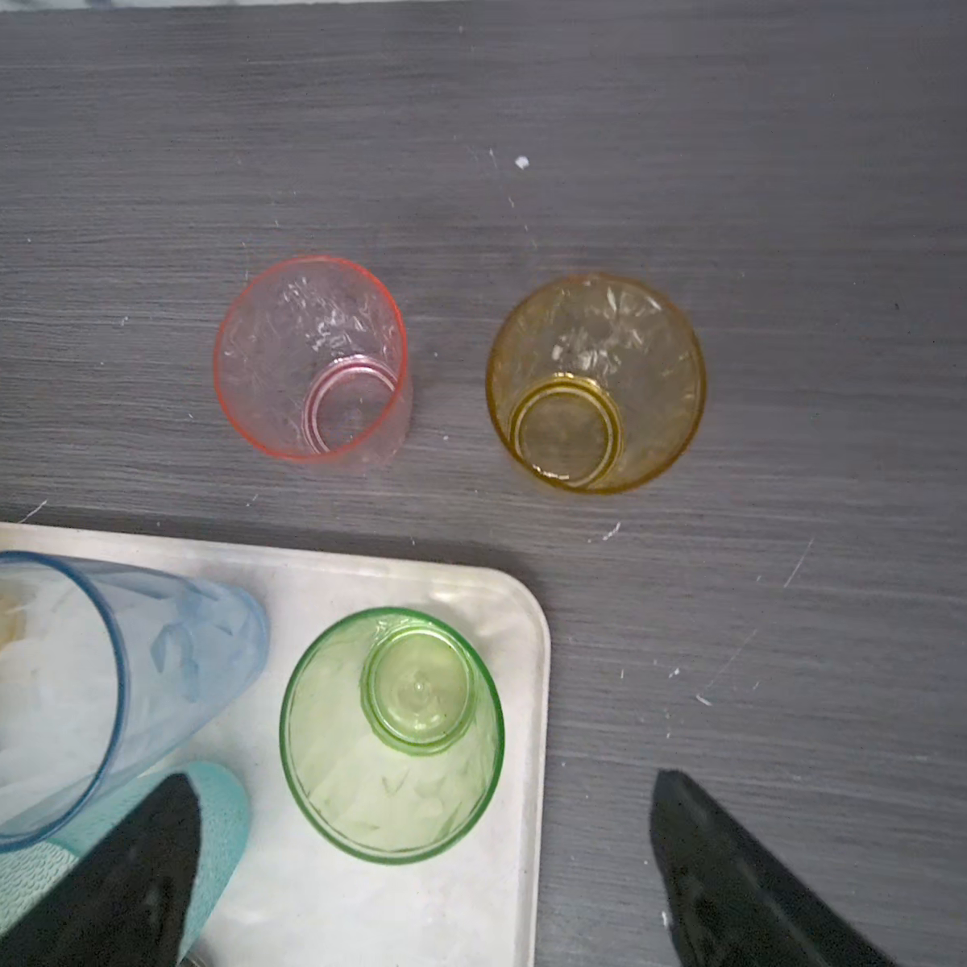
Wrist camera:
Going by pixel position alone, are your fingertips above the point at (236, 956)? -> yes
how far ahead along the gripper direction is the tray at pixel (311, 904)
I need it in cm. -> 9.8 centimeters
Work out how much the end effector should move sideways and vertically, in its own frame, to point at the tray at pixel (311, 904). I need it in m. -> 0.067 meters to the left, 0.219 meters down
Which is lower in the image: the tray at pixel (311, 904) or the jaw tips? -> the tray at pixel (311, 904)
